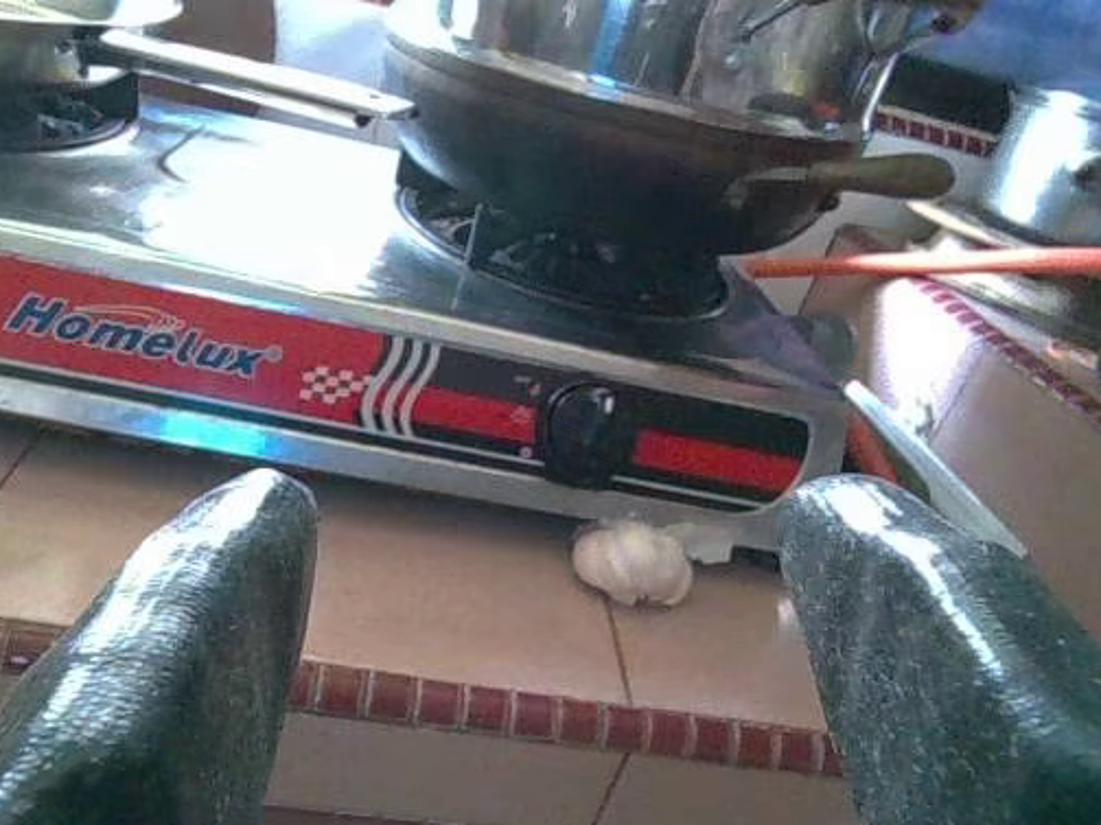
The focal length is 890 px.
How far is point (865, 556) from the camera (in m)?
0.083
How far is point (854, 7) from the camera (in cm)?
38.9
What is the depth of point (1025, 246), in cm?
65.6
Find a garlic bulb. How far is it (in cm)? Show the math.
Location: (633, 561)
Opposite edges: (572, 563), (690, 563)
Apparent span = 690 − 572 = 118 px
Physical span ≈ 5.4 cm
Depth = focal length × physical span ÷ apparent span = 890 × 5.4 ÷ 118 = 40.7 cm
